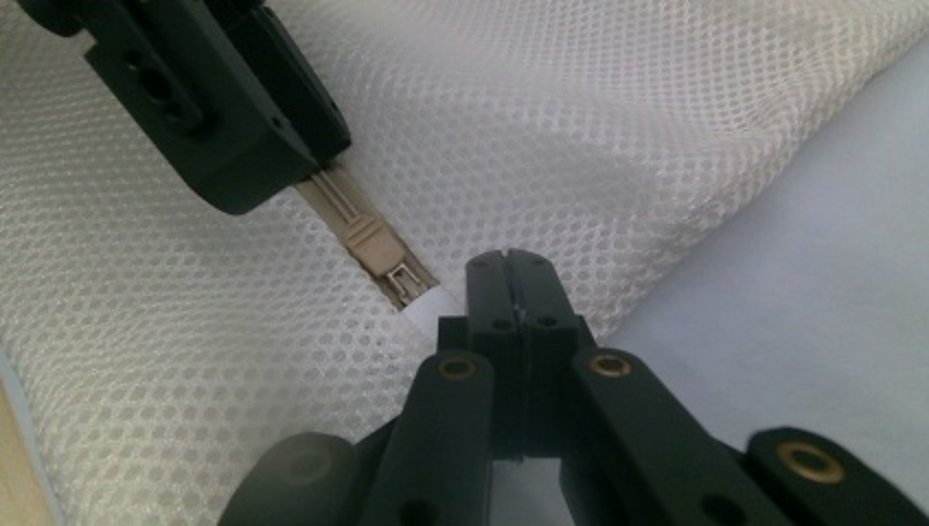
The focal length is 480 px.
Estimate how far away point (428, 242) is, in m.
0.103
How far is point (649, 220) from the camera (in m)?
0.098
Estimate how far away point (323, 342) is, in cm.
8.8
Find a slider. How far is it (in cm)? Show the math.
Location: (377, 246)
Endpoints: (346, 251), (385, 219)
Apparent span = sqrt((385 - 346)^2 + (251 - 219)^2) = 50 px
Actual span: about 1.1 cm
Depth = focal length * actual span / apparent span = 480 * 1.1 / 50 = 10.6 cm
